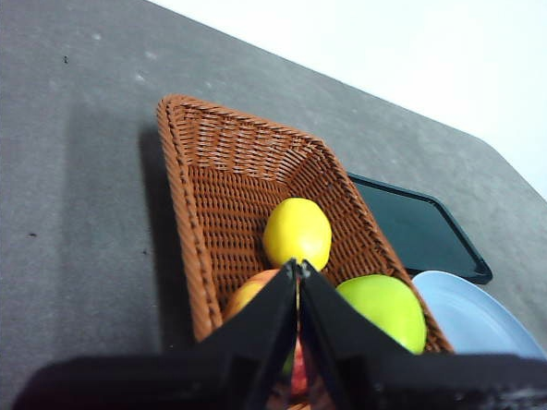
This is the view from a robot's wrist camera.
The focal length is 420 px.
Operator: Where does the green fruit located at (382,298) sit relative to the end effector, in its frame, along all three axes?
Robot: Shift 2.3 inches right, 3.9 inches down and 5.1 inches forward.
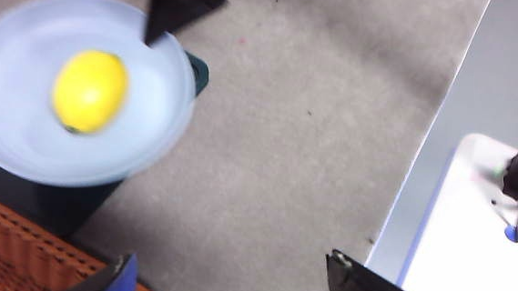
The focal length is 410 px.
Operator: Where does the basket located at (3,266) sit relative to the end effector, in its frame, along all three axes?
Robot: Shift 8.3 inches left, 5.3 inches down and 8.5 inches forward.
